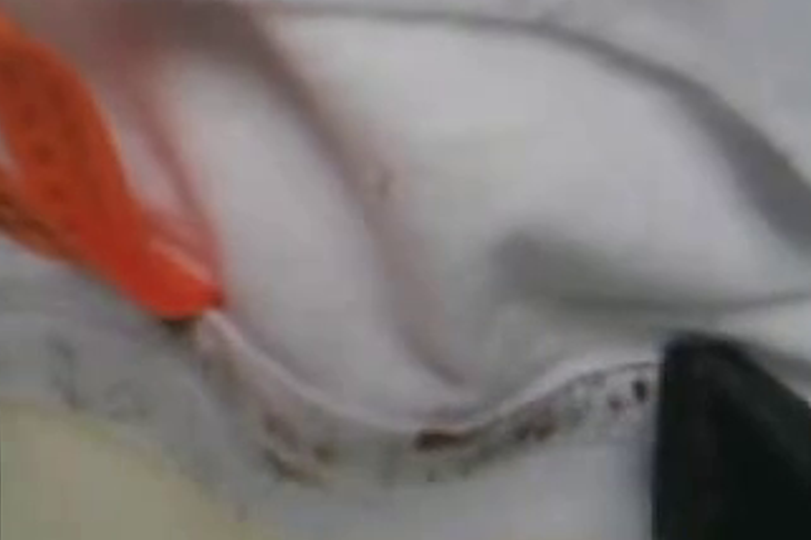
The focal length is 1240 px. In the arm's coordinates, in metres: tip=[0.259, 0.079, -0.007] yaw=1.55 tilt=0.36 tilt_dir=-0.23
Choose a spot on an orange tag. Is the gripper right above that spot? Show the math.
Orange tag: at (66, 210)
Spot straight below the gripper: (336, 433)
Error right in the image: about -0.018 m
Error up in the image: about 0.042 m
Image right, in the arm's axes = (cos(yaw), sin(yaw)) = (cos(1.55), sin(1.55)) = (0.021, 1.000)
Image up, in the arm's axes = (-sin(yaw), cos(yaw)) = (-1.000, 0.021)
Move = error right * image right + error up * image up = -0.018 * (0.021, 1.000) + 0.042 * (-1.000, 0.021) = (-0.042, -0.017) m
Target = tip + move = (0.259, 0.079) + (-0.042, -0.017) = (0.217, 0.062) m
Distance to move = sqrt((-0.042)^2 + (-0.017)^2) = 0.045 m
Lined up (within 0.02 m)? 0.045 >= 0.02, so no
